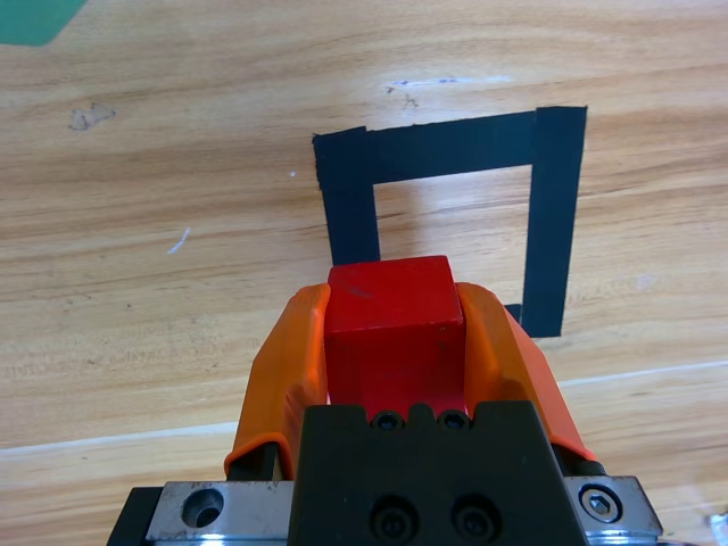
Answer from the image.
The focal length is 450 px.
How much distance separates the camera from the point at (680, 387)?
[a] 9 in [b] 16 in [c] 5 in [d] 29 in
[a] 9 in
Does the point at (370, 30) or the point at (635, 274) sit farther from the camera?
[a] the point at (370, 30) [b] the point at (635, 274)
[b] the point at (635, 274)
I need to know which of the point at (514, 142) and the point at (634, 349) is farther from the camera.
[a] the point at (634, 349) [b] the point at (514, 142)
[a] the point at (634, 349)
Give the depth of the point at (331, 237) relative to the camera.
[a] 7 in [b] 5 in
[a] 7 in
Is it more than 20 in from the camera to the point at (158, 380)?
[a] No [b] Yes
[a] No
